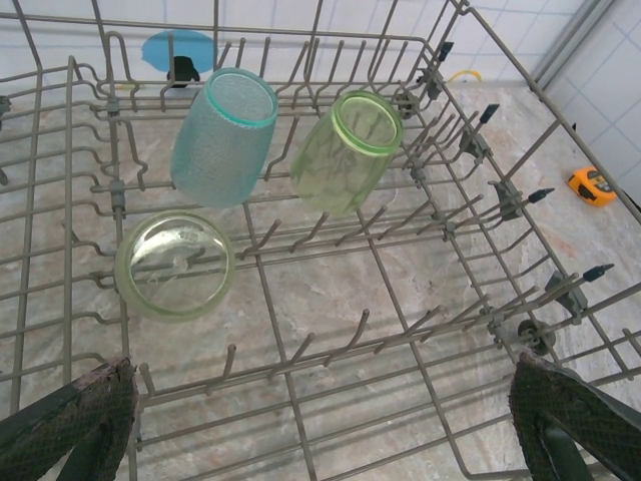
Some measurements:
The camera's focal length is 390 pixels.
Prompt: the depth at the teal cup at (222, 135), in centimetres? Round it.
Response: 28

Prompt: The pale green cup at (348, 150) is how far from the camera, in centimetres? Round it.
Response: 31

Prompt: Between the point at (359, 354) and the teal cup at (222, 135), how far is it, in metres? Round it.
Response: 0.20

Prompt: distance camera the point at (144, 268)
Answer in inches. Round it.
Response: 8

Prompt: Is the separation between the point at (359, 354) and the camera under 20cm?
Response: No.

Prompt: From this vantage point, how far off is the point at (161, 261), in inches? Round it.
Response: 8

